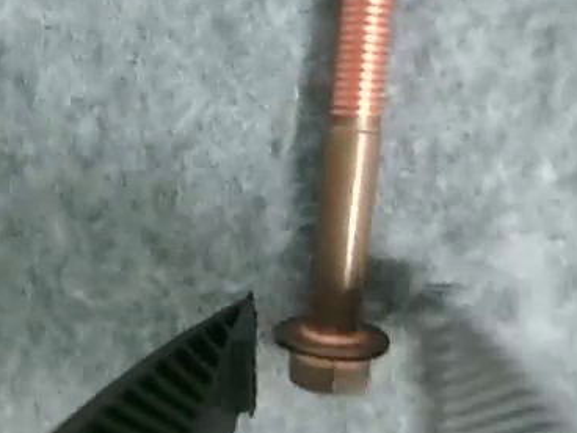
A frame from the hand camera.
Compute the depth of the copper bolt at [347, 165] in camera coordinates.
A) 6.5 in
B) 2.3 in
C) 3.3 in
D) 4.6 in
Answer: D) 4.6 in
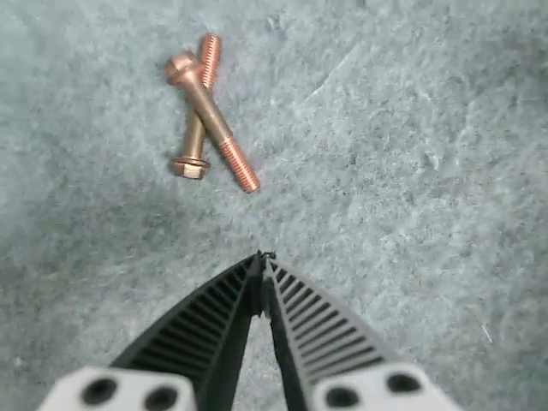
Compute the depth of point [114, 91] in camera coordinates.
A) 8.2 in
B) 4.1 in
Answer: A) 8.2 in
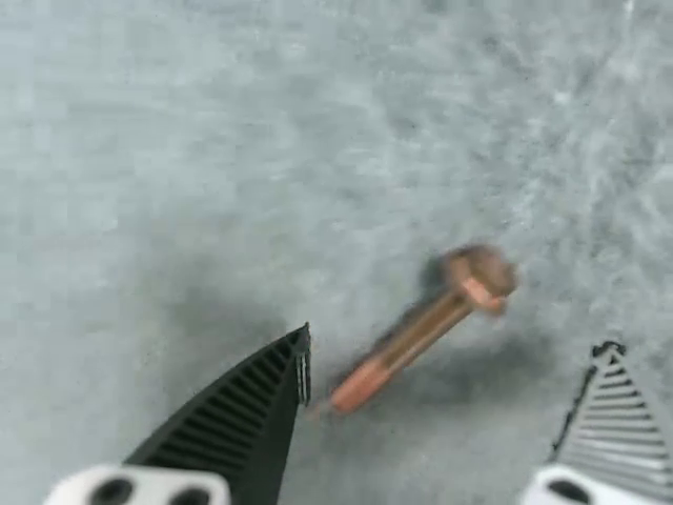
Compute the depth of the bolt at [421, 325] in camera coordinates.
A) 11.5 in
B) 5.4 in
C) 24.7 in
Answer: B) 5.4 in
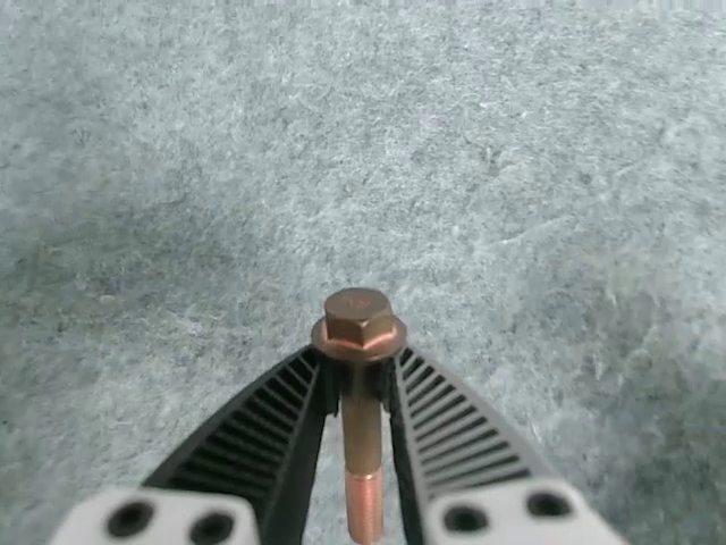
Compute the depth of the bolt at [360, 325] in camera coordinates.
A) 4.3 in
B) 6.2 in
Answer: A) 4.3 in
